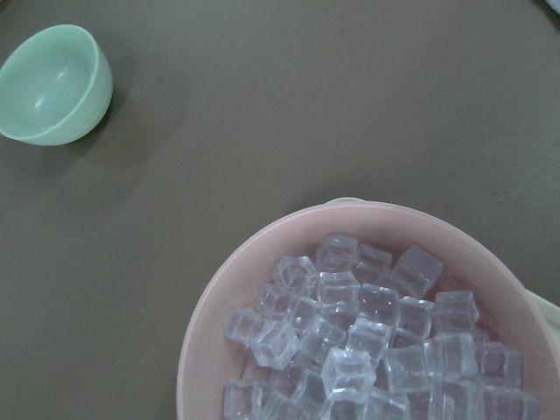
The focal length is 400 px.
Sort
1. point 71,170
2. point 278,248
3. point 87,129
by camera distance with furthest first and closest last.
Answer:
point 71,170, point 87,129, point 278,248

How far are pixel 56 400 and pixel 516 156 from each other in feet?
1.466

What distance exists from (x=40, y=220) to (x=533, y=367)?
0.454m

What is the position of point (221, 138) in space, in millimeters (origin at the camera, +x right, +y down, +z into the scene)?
(-58, -69, 397)

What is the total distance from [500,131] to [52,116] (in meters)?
0.456

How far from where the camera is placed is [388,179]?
33.8cm

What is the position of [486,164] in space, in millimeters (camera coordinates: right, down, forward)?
(162, -35, 319)

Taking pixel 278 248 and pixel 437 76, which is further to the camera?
pixel 437 76

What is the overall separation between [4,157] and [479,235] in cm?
51.5

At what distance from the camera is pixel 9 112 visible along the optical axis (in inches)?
16.84

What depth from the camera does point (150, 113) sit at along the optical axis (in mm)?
433

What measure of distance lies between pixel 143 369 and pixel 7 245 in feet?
0.725

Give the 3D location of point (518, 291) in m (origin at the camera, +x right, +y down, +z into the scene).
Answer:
(0.118, 0.041, 0.201)

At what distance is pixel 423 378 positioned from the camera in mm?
231

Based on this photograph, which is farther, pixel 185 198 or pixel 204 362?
pixel 185 198

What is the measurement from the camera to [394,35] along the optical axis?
1.228 ft

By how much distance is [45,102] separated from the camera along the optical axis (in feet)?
1.507

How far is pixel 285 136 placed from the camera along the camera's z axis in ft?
1.237

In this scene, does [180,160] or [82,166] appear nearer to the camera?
[180,160]

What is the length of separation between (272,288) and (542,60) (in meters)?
0.286

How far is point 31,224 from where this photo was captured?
0.437 metres

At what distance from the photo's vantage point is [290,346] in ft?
0.820

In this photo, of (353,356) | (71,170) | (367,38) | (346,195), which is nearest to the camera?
(353,356)
